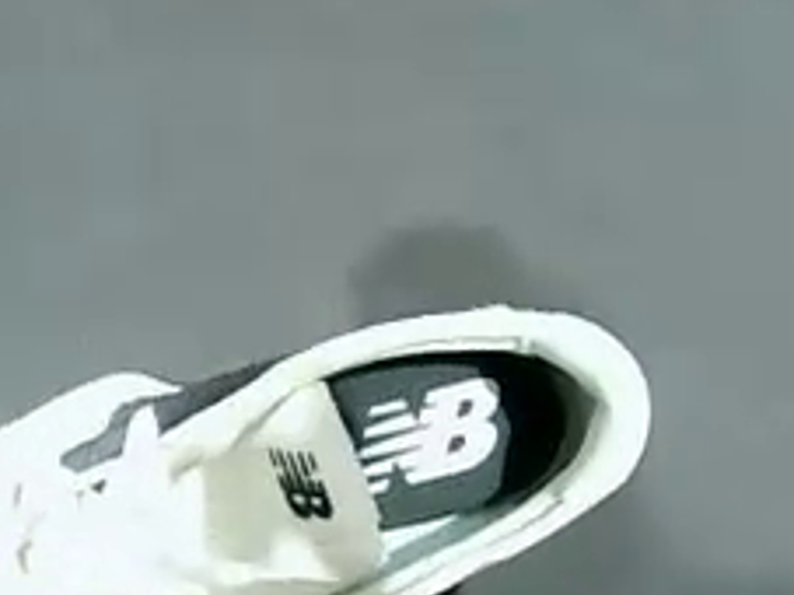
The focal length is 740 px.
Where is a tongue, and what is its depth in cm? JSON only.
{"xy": [278, 509], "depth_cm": 19.8}
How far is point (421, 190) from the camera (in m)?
0.30
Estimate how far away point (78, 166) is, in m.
0.29
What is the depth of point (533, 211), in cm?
30.5
